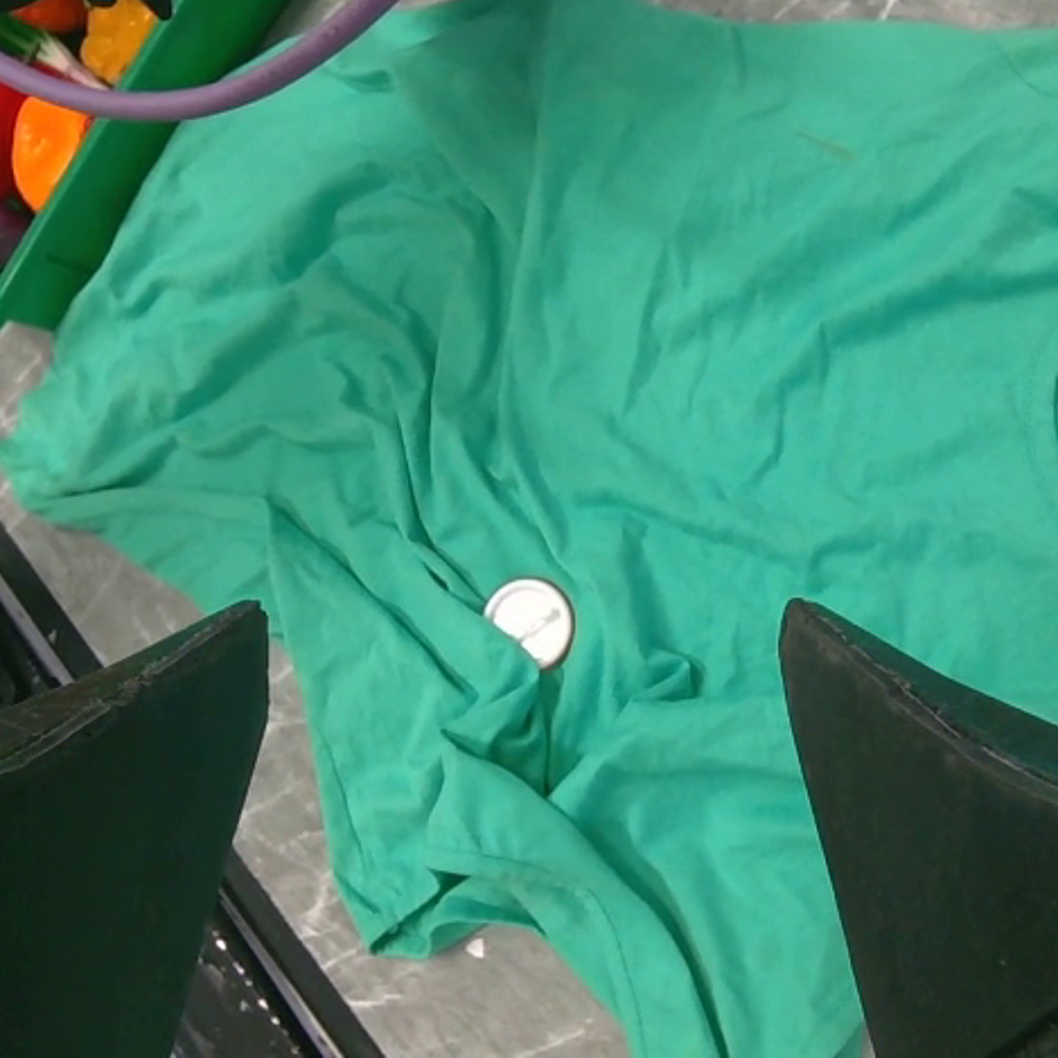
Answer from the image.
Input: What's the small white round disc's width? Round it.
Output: approx. 4 centimetres
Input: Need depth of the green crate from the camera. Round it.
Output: approx. 51 centimetres
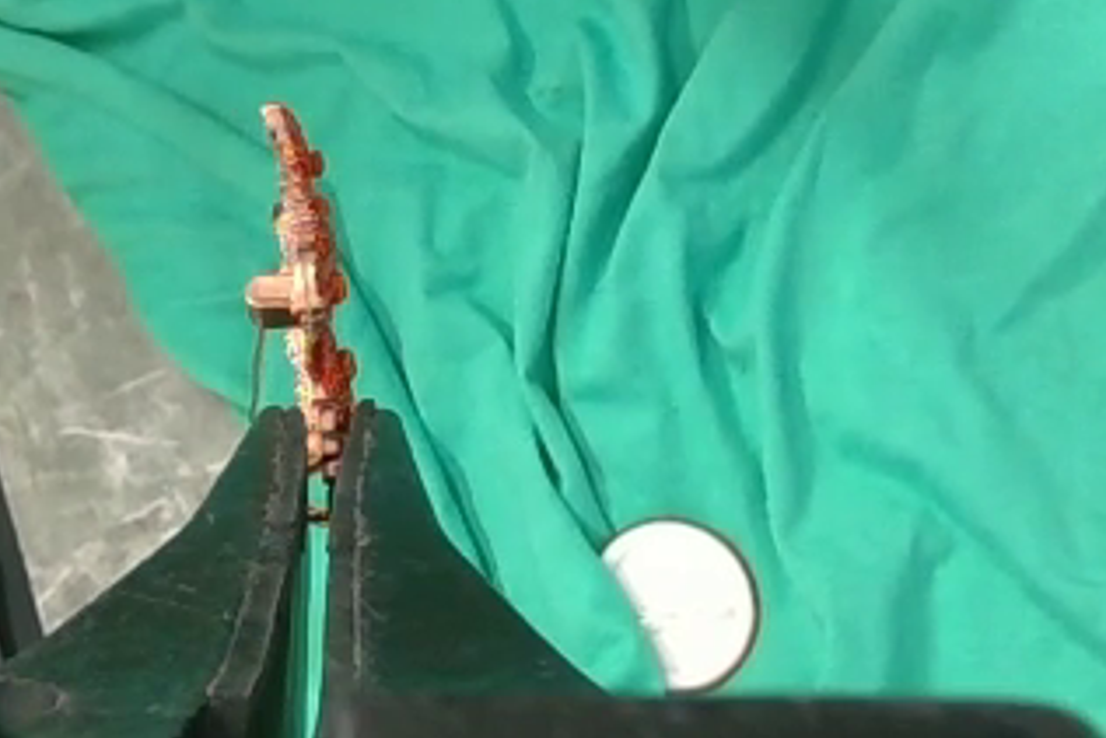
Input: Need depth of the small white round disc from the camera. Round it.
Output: approx. 35 centimetres
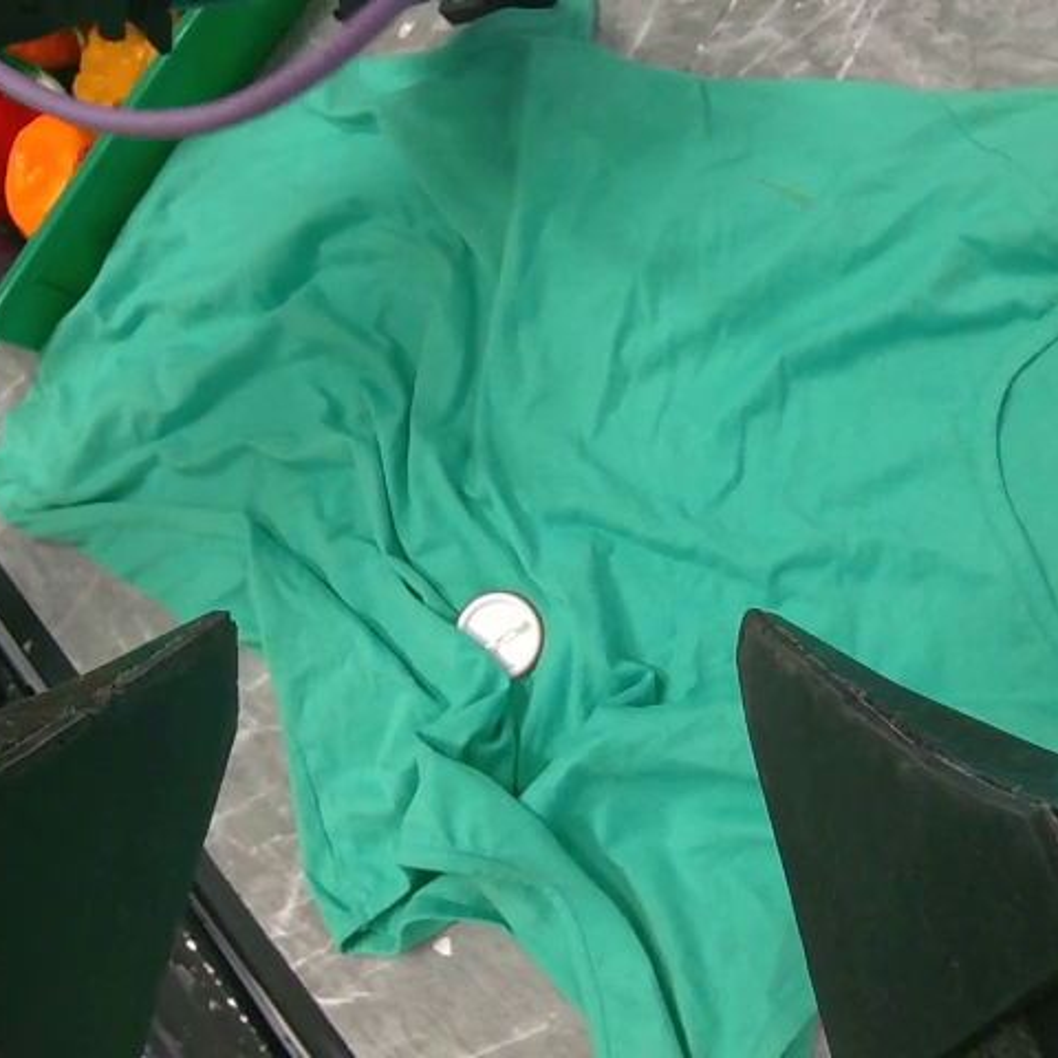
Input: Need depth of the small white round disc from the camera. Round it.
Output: approx. 41 centimetres
